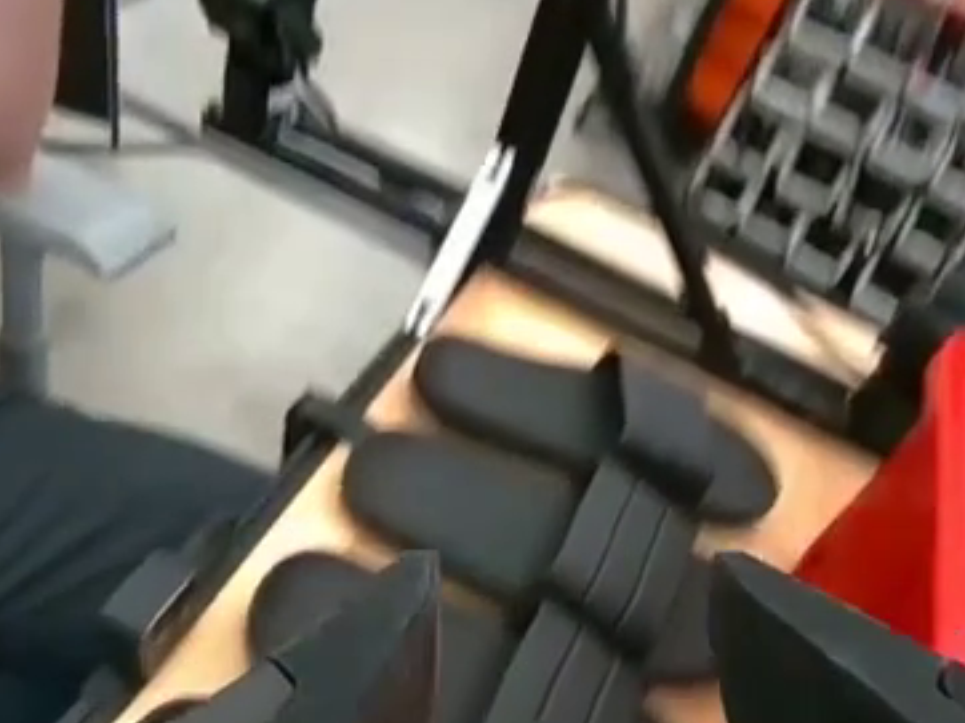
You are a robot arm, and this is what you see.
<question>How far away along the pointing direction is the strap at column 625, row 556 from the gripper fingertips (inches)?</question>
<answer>13.7 inches in the pointing direction.</answer>
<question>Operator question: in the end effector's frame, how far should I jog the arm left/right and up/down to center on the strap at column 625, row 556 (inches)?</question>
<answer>It's 2.6 inches to the right and 7.3 inches down.</answer>
